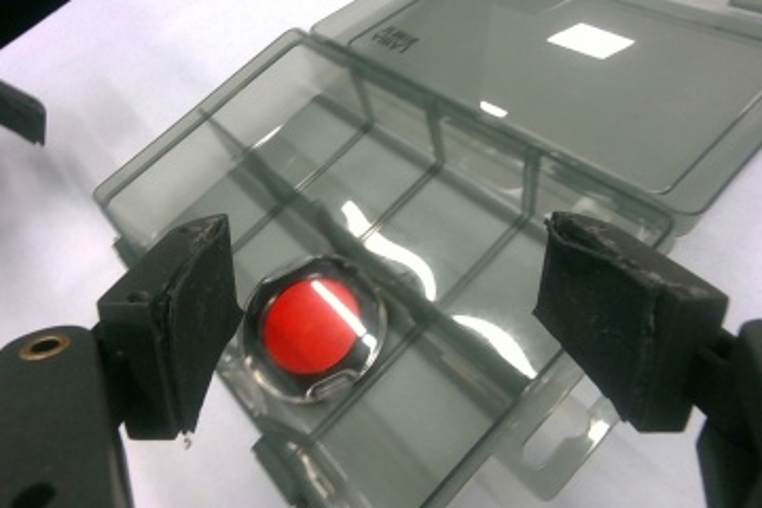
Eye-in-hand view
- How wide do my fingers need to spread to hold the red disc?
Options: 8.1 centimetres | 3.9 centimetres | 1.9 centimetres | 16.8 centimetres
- 3.9 centimetres
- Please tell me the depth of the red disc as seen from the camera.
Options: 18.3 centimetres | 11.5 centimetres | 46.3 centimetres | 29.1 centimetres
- 18.3 centimetres
